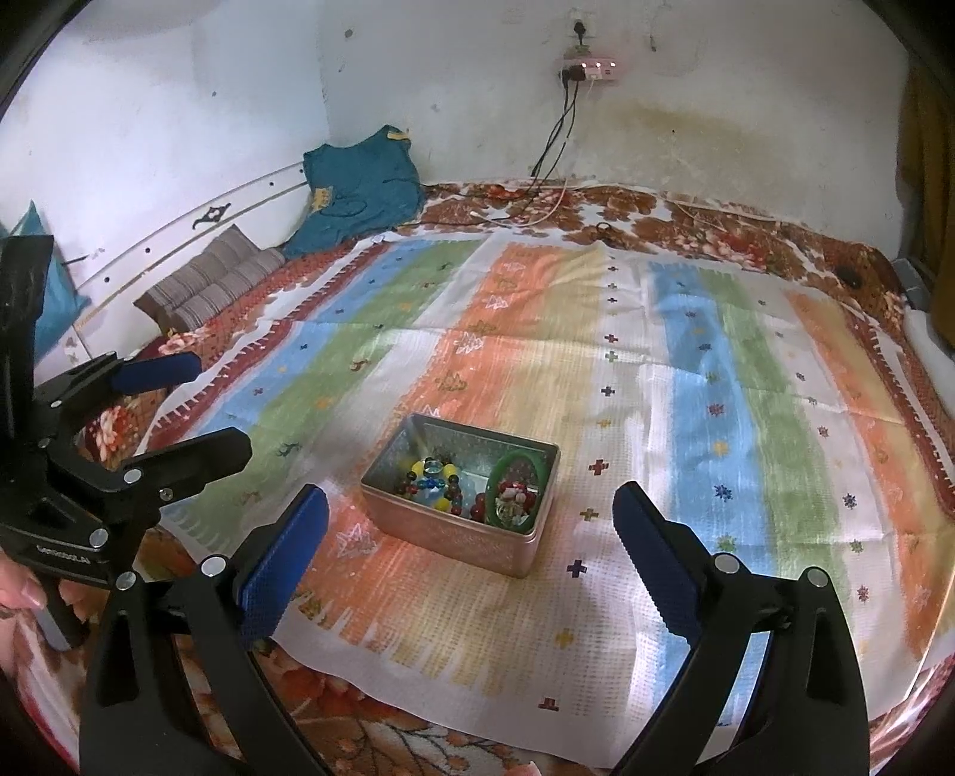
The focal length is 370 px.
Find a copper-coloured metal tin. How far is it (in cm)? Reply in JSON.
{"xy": [439, 529], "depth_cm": 25.7}
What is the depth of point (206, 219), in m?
0.764
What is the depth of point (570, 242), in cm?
77.0
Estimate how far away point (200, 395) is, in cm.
46.6
